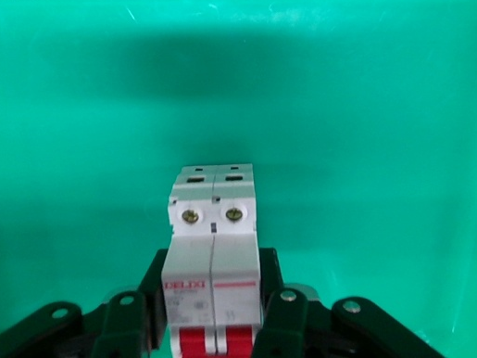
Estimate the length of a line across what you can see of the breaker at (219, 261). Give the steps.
Actual size ≈ 3.6 cm
Opposite edges: (164, 263), (258, 260)
Apparent size = sqrt((258 - 164)^2 + (263 - 260)^2) = 94 px
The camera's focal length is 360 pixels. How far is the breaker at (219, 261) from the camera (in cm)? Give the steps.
Distance from the camera = focal length * actual size / apparent size = 360 * 3.6 / 94 = 13.8 cm
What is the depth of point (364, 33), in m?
0.166
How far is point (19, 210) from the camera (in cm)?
19.5
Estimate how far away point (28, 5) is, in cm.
16.2
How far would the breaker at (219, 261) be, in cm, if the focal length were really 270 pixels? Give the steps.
Distance from the camera = focal length * actual size / apparent size = 270 * 3.6 / 94 = 10.3 cm
